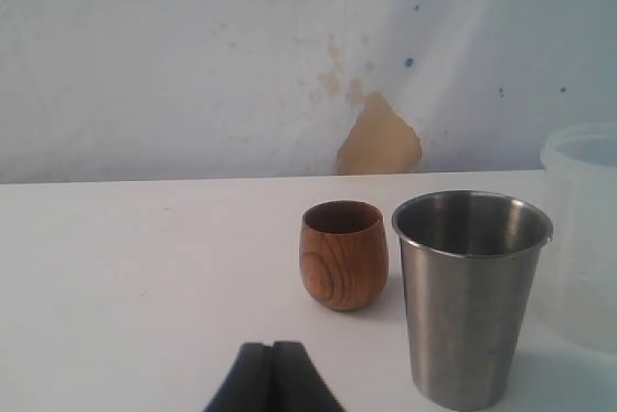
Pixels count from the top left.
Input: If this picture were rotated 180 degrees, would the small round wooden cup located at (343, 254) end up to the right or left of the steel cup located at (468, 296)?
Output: Right
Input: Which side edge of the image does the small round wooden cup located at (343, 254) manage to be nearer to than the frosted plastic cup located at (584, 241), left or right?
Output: Left
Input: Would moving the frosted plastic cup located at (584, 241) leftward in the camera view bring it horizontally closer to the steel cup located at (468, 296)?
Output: Yes
